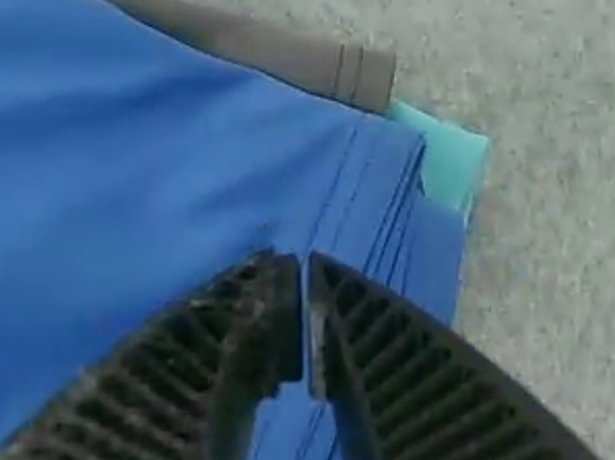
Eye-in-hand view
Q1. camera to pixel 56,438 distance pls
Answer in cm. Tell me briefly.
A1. Maybe 10 cm.

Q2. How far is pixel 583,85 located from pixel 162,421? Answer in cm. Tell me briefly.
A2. Straight line: 33 cm.

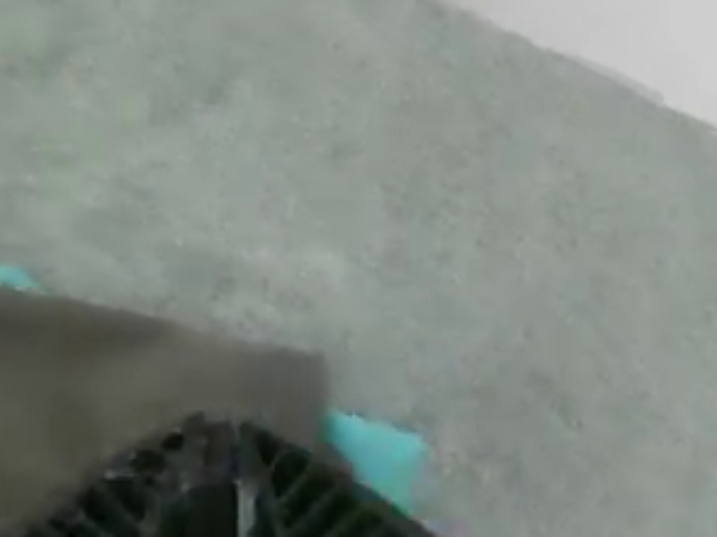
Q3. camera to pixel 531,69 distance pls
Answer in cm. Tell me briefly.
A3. Maybe 51 cm.

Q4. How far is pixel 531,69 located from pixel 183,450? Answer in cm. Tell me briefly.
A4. Straight line: 41 cm.

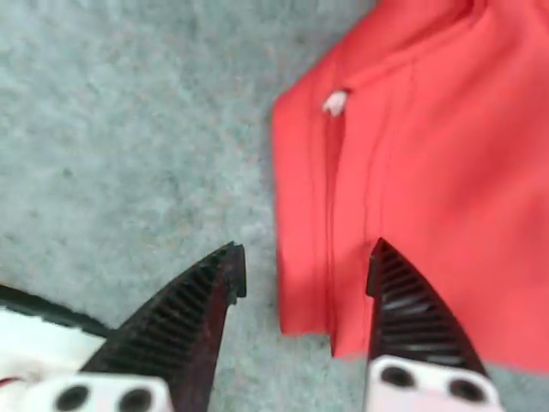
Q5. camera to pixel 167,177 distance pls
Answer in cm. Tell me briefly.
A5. Maybe 12 cm.

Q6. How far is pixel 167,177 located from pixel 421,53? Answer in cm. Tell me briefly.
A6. Straight line: 8 cm.

